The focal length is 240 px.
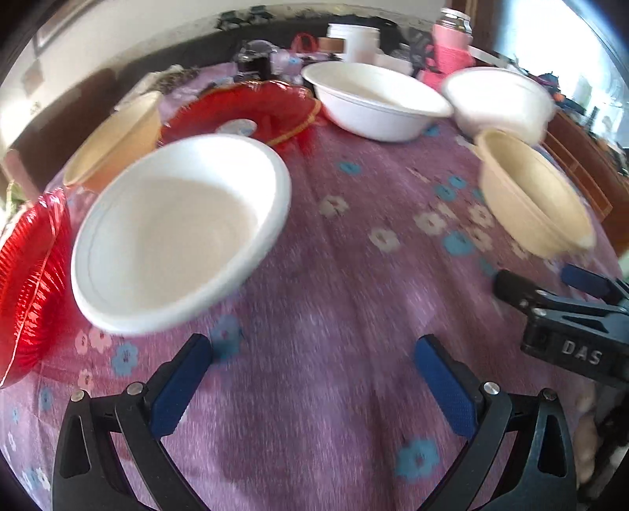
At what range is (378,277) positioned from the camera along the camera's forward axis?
0.416 ft

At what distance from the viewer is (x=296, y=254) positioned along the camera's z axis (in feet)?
0.438

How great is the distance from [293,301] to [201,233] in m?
0.067

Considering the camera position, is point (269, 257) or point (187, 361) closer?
point (187, 361)

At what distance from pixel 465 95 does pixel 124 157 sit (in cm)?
33.5

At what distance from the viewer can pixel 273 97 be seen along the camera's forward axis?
217 mm

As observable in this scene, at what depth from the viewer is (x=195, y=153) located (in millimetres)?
126

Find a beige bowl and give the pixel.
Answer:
[117,137]

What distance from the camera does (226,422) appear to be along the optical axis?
0.286ft

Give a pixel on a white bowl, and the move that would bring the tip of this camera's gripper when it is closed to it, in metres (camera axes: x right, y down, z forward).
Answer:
[181,232], offset (-0.079, -0.055, -0.002)

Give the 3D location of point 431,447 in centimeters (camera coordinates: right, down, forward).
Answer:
(5.5, 8.5, 7.9)

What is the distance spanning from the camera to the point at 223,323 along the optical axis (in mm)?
113

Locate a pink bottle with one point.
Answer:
(453,43)

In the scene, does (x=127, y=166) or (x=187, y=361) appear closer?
(x=187, y=361)

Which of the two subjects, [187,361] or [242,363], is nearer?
[187,361]

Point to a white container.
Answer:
(359, 41)

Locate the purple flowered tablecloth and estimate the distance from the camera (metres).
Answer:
[334,275], 0.127 metres

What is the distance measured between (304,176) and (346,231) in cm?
5.8

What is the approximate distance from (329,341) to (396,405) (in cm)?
4.5

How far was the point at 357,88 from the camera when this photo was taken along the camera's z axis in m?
0.222

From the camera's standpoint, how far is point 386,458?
3.09 inches

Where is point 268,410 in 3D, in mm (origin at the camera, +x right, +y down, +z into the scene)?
(-20, 64, 92)
